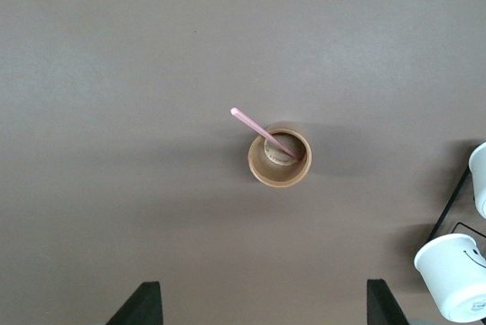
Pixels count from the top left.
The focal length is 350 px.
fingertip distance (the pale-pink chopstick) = 11.4 inches
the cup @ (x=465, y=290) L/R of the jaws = Right
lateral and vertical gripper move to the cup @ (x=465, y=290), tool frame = 9.2 inches to the right, 5.3 inches down
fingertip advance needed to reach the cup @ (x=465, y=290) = 10.0 inches
